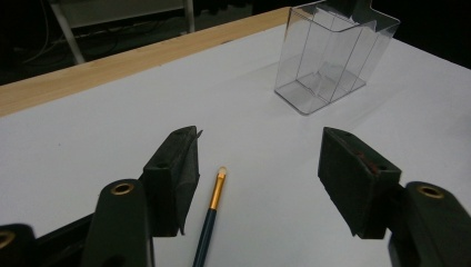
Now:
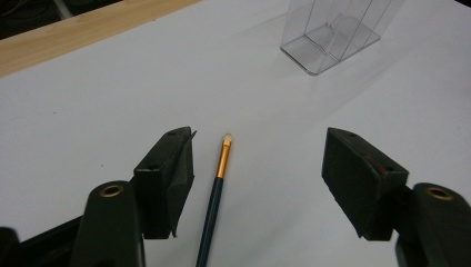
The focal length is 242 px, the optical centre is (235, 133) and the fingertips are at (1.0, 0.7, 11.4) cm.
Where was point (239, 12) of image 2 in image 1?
[237, 60]
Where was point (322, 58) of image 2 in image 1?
[312, 100]
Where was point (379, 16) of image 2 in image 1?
[361, 64]
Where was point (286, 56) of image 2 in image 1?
[279, 98]
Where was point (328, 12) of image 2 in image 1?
[316, 61]
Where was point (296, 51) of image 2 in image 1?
[288, 94]
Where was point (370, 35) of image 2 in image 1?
[355, 80]
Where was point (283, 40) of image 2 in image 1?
[277, 84]
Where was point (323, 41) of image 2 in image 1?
[313, 85]
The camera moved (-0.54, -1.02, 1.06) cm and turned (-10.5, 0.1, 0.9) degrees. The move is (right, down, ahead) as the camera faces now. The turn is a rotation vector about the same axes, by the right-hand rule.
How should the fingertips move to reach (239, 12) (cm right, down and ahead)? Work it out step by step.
Match in image 1: (237, 60)
Lens distortion: small
With the camera's turn undone = (237, 60) rotated by (10.5, -0.1, -0.9) degrees = (235, 8)
Disparity in x = 235 - 239 = -4 px, too small to triangulate
Estimated depth ≈ 32.3 cm
Right of the camera = (x - centre x) · depth / focal length = (239 - 235) · 32.3 / 242 = 0.5 cm
Down from the camera = (y - centre y) · depth / focal length = (12 - 133) · 32.3 / 242 = -16.1 cm
Offset = (right, down, depth) - fingertips = (0.5, -16.1, 32.3) - (1.0, 0.7, 11.4) = (-0.5, -16.8, 20.9) cm
Is that point where the fingertips would close? no
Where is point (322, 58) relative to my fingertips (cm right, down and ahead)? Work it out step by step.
Match in image 1: (312, 100)
Lens distortion: small
With the camera's turn undone = (312, 100) rotated by (10.5, -0.1, -0.9) degrees = (314, 52)
Disparity in x = 314 - 322 = -8 px, too small to triangulate
Estimated depth ≈ 25.7 cm
Right of the camera = (x - centre x) · depth / focal length = (322 - 235) · 25.7 / 242 = 9.2 cm
Down from the camera = (y - centre y) · depth / focal length = (58 - 133) · 25.7 / 242 = -8.0 cm
Offset = (right, down, depth) - fingertips = (9.2, -8.0, 25.7) - (1.0, 0.7, 11.4) = (8.2, -8.7, 14.3) cm
Is that point where the fingertips would close? no
